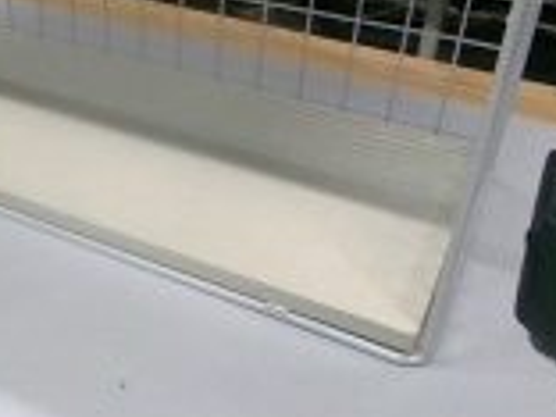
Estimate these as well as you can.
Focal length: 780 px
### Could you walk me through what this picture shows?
A wire-framed rack or basket with a grid back and a flat cream-colored panel in its base stands on a pale surface. Part of a dark object pokes in at the right edge, and a wood-toned strip runs along the back with a dark area beyond it.

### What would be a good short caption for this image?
Corner of a wire rack on a pale table

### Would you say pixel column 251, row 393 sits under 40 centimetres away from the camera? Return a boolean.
True

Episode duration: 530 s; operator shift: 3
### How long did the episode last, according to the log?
530 s

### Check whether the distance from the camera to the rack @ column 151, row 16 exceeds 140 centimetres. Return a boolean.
False

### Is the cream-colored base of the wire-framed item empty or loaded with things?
Empty, as far as can be seen

